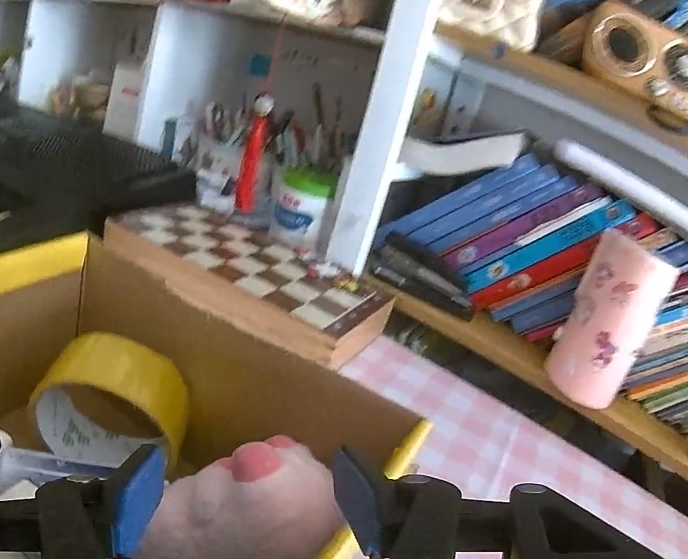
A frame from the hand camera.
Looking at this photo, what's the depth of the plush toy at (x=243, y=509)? I'd say 19.2 cm.
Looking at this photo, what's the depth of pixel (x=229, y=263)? I'd say 50.1 cm.
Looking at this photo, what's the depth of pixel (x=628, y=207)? I'd say 51.0 cm.
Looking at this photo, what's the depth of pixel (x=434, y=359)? I'd say 59.9 cm.
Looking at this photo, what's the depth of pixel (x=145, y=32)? I'd say 100.6 cm.
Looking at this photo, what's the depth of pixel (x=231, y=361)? I'd say 27.3 cm.
